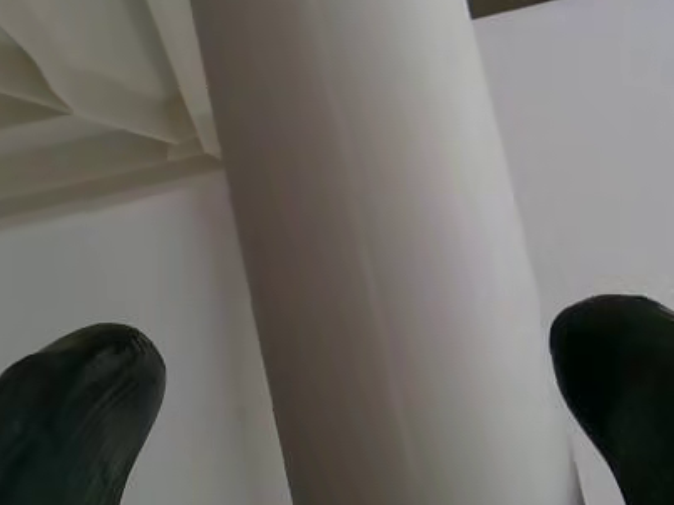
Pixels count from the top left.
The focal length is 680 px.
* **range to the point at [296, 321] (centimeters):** 7.8
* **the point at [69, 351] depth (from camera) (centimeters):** 8.0
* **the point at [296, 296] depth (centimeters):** 7.8
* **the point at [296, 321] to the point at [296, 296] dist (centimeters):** 0.3
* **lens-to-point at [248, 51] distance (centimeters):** 8.0
